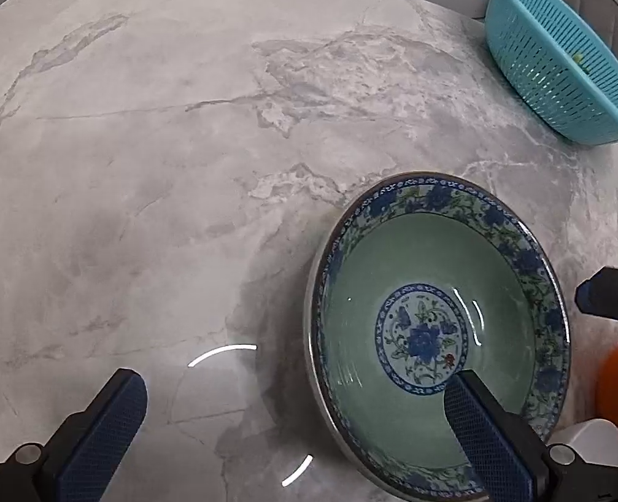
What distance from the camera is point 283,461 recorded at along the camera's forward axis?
0.149m

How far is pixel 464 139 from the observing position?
0.829 feet

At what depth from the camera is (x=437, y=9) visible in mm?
326

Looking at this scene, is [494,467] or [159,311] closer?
[494,467]

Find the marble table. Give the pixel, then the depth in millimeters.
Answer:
(92, 181), 167 millimeters

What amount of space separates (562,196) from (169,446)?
1.106ft

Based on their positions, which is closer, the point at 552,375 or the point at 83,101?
the point at 552,375

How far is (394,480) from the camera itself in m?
0.117

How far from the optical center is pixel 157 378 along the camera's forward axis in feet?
0.481

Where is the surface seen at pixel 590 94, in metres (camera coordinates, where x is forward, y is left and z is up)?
(0.235, -0.239, 0.137)

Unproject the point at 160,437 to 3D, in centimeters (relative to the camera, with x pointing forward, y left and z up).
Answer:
(13.8, 6.3, -7.9)

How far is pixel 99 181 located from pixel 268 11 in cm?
18.3

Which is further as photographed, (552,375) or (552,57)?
(552,57)

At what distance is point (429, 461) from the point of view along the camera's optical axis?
148 mm

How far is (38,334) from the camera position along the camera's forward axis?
136 mm

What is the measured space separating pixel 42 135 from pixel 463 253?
0.238 m

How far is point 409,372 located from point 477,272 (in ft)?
0.209

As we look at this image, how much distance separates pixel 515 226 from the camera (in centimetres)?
17.1
